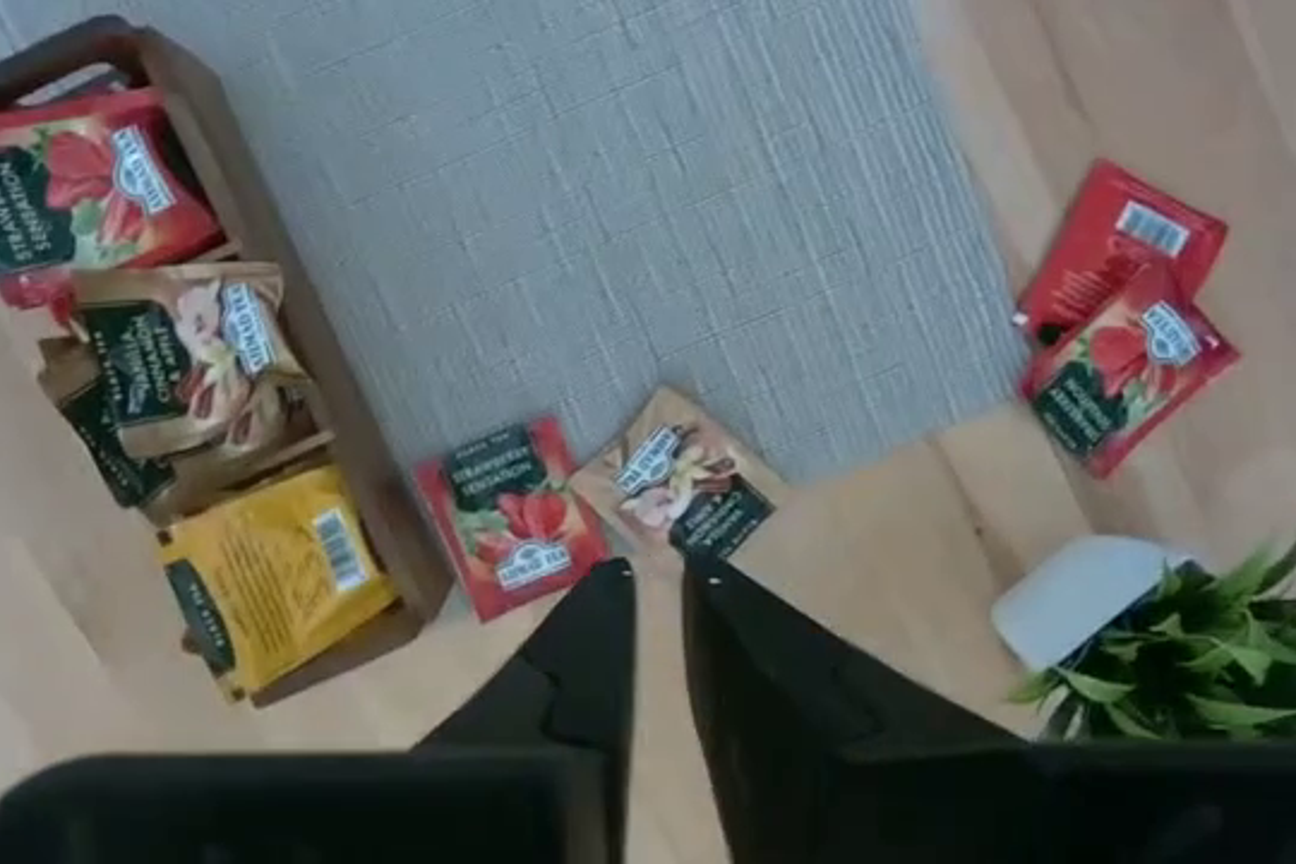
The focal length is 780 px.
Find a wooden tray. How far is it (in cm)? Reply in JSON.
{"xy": [294, 337], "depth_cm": 28.7}
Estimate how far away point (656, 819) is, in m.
0.360
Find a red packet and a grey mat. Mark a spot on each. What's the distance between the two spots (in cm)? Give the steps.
Red packet: at (44, 178), depth ≈ 26.5 cm
Grey mat: at (596, 217), depth ≈ 32.5 cm
Gap across the image ≈ 19.1 cm
Depth gap = 32.5 - 26.5 = 6.0 cm
Straight-line distance = √(gap across the image² + depth gap²) = √(19.1² + 6.0²) = 20.0 cm
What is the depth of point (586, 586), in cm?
9.4
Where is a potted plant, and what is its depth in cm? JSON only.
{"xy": [1184, 649], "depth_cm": 24.7}
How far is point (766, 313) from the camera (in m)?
0.330
